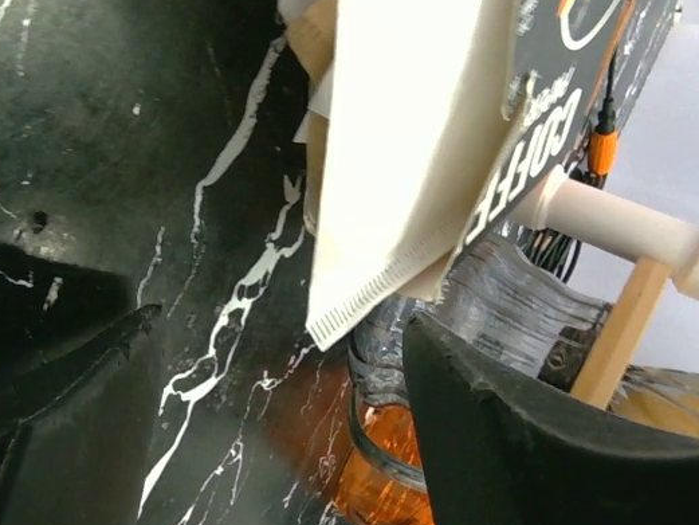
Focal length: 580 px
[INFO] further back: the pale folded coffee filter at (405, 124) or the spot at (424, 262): spot at (424, 262)
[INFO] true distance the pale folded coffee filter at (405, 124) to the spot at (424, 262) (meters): 0.052
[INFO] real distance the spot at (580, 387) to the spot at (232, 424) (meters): 0.125
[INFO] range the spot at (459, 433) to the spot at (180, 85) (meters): 0.094
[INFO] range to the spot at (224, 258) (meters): 0.171
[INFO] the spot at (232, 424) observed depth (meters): 0.218
